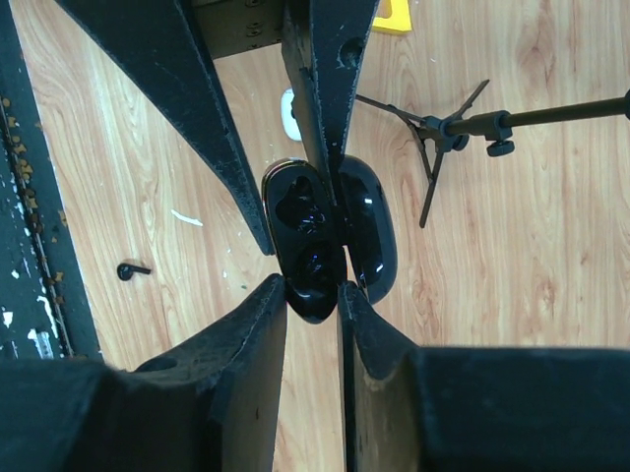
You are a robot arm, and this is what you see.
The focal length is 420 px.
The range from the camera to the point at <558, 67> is 51.7 cm.
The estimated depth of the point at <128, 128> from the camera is 41.6 cm.
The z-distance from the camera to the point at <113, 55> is 9.3 cm.
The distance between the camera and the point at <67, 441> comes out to 3.3 cm.
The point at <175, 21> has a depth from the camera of 9.0 cm.
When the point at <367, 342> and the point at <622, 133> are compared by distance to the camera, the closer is the point at <367, 342>.
